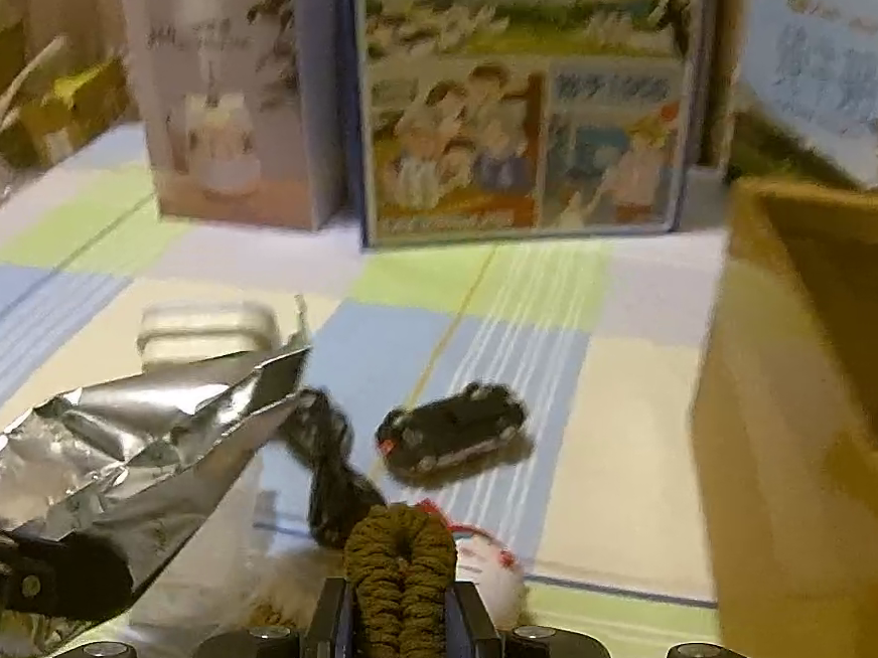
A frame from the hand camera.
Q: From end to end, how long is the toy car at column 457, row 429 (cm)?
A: About 6.5 cm
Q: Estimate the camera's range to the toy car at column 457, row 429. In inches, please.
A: About 12.7 in
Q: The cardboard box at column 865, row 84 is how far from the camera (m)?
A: About 0.399 m
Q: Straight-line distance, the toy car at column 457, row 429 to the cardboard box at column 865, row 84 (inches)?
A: About 14.8 in
